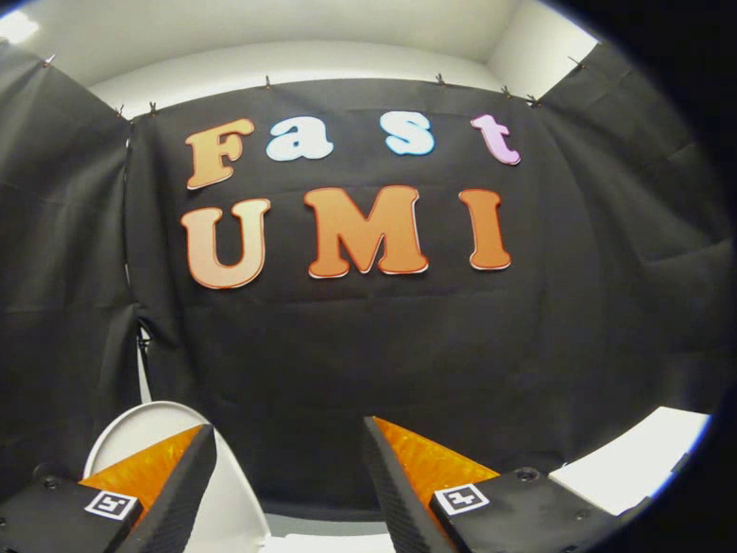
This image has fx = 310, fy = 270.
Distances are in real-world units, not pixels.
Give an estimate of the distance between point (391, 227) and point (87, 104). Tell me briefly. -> Around 56.9 in.
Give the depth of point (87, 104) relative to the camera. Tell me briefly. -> Roughly 27.5 in from the viewpoint.
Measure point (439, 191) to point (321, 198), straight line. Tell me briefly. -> Somewhere around 17.4 in.
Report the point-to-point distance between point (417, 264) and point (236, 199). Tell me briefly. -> roughly 28.6 in
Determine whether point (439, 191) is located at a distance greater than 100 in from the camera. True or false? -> false
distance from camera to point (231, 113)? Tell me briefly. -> Approximately 45.8 in.
